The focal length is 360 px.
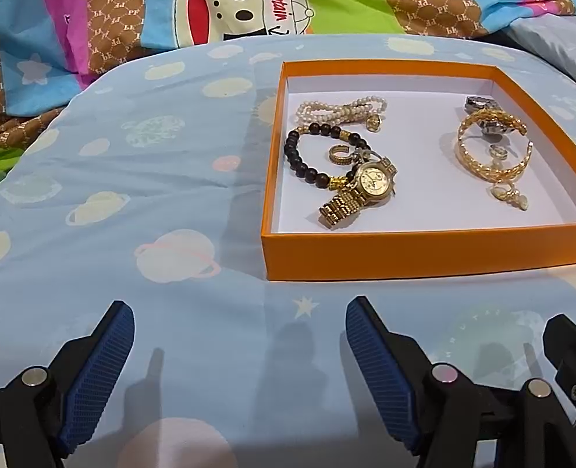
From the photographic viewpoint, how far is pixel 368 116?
0.852ft

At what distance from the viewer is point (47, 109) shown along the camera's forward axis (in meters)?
0.474

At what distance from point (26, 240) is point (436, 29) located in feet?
1.984

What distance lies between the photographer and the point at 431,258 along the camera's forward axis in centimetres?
15.3

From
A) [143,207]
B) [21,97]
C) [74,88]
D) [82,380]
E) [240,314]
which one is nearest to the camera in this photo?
[82,380]

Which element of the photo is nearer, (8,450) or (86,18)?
(8,450)

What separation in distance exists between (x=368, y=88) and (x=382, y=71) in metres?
0.021

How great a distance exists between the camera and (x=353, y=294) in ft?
0.532

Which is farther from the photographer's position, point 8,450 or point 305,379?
point 305,379

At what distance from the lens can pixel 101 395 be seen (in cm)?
8.0

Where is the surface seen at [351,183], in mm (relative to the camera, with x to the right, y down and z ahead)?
(36, -28, 200)

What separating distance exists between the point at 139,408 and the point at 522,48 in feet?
2.154

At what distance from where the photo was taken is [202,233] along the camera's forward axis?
19.5cm

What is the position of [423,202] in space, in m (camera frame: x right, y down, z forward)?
(0.080, -0.017, 0.200)

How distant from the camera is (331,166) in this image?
0.228 metres

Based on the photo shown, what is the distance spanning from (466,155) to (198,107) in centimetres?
22.7

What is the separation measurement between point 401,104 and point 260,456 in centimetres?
27.7

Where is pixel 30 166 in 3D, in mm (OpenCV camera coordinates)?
(-234, -59, 263)

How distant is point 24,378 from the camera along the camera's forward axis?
6.3cm

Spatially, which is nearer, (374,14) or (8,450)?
(8,450)

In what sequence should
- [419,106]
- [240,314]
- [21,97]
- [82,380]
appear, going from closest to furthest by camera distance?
[82,380]
[240,314]
[419,106]
[21,97]

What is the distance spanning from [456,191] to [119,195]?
0.719ft

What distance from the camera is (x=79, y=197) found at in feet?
0.740
